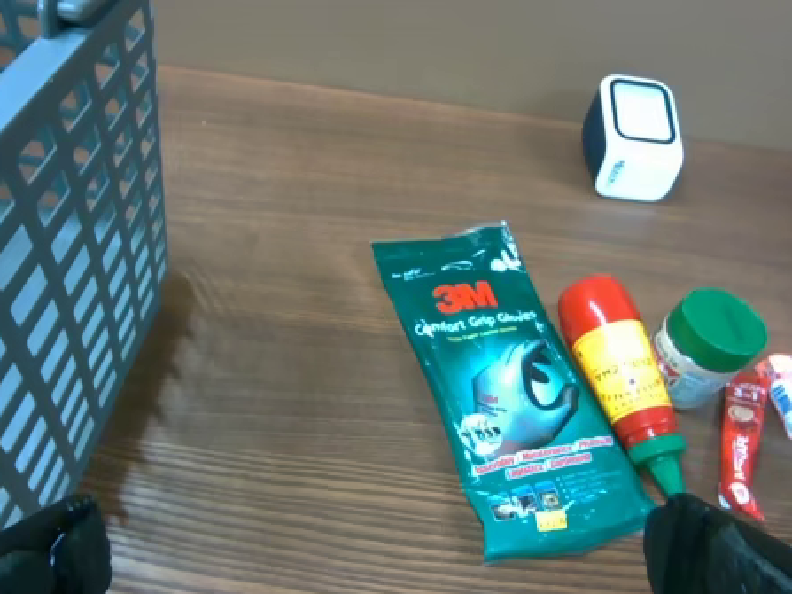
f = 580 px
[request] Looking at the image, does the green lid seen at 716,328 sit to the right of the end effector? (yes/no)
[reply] Yes
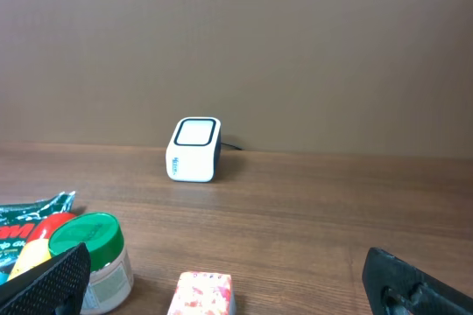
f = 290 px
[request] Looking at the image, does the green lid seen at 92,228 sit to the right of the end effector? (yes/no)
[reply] No
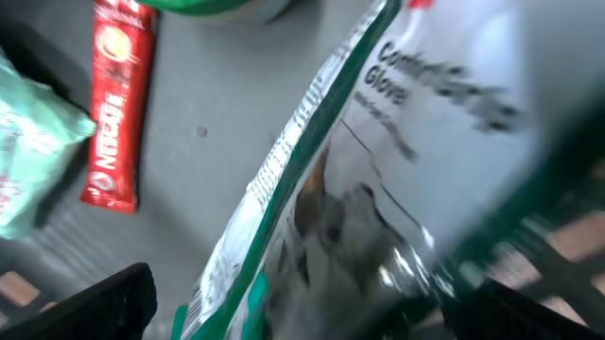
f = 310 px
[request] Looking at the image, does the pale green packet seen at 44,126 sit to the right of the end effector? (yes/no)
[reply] No
